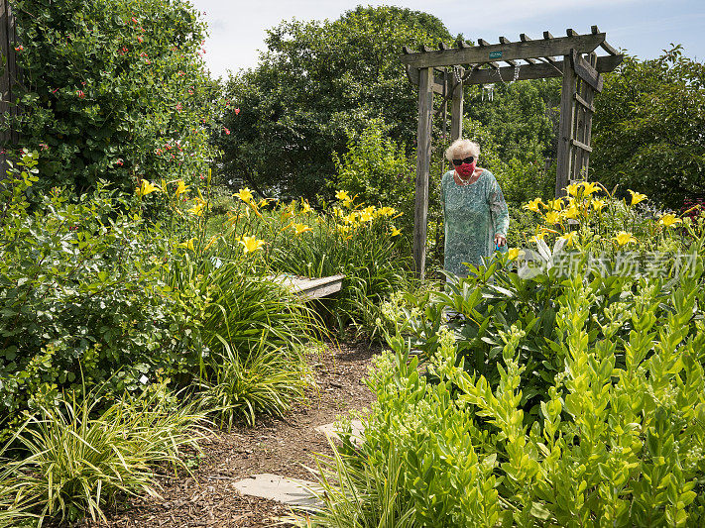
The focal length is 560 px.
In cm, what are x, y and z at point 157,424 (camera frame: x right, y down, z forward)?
(-90, 74, 258)

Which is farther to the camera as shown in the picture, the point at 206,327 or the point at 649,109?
the point at 649,109

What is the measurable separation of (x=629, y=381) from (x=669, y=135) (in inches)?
443

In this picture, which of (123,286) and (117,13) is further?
(117,13)

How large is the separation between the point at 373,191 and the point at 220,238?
3577 mm

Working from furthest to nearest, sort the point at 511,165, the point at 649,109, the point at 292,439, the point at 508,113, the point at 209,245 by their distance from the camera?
the point at 508,113 → the point at 511,165 → the point at 649,109 → the point at 209,245 → the point at 292,439

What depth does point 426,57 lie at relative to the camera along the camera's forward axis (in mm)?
6191

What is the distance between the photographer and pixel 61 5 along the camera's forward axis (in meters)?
3.66

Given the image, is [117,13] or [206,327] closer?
[206,327]

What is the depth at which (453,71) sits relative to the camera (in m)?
6.93

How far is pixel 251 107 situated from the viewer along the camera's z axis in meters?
17.2

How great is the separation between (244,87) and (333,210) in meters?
13.6

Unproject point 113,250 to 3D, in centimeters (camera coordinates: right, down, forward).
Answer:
(-114, -7, 266)

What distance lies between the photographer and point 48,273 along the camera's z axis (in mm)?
2322

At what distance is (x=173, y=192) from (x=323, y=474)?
2.82 m

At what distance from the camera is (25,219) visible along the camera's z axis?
8.33 ft

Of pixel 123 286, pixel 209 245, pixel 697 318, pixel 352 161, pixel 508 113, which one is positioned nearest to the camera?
pixel 697 318

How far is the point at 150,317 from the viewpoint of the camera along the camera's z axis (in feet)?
8.66

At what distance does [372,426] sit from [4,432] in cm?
150

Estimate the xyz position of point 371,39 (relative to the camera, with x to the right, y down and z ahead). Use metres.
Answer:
(0.56, -6.73, 16.89)

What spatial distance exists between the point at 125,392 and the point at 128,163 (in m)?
2.00

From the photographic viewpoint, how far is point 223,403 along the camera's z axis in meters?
3.01

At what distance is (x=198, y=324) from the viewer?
117 inches
